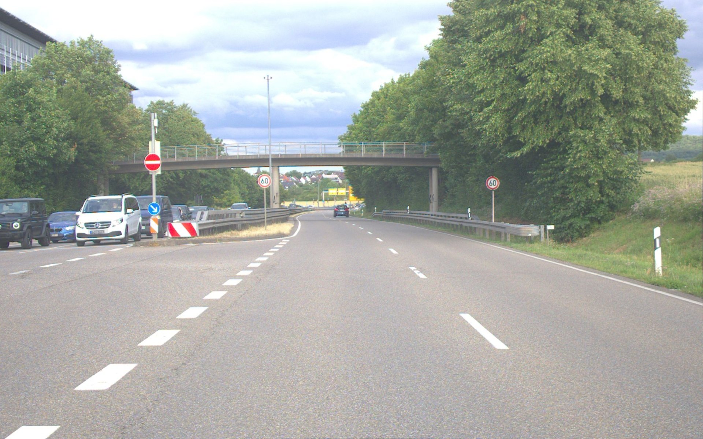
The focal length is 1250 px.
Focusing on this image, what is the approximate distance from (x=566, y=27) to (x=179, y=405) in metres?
39.1

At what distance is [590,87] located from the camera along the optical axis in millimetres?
45587

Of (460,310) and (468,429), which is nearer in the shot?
(468,429)

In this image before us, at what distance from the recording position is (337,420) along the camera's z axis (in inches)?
338

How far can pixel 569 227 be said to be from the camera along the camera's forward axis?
49.1m

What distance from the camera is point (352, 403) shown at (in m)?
9.36

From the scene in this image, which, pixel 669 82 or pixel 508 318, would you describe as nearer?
pixel 508 318

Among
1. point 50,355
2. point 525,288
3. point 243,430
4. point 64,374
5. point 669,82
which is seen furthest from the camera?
point 669,82

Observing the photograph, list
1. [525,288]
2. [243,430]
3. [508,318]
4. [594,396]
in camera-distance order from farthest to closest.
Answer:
[525,288], [508,318], [594,396], [243,430]

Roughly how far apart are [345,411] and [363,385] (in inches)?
55.4

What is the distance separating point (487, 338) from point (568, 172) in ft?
114

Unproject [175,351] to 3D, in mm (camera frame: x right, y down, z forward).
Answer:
(-1744, 1364, 12605)

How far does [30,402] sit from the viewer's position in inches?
375

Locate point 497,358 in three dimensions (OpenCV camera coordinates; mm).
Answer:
(1442, 1389, 12186)

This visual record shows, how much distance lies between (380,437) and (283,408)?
130 cm

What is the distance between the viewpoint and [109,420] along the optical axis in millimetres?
8637

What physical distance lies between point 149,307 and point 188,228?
28338 millimetres

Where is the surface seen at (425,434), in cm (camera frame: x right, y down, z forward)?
(50, 142, 819)

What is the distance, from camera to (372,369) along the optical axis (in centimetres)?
1128

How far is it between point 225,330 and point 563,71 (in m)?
35.9

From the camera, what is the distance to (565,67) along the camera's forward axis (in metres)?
46.0

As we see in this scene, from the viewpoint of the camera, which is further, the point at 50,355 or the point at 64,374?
the point at 50,355

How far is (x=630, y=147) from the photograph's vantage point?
4780 centimetres
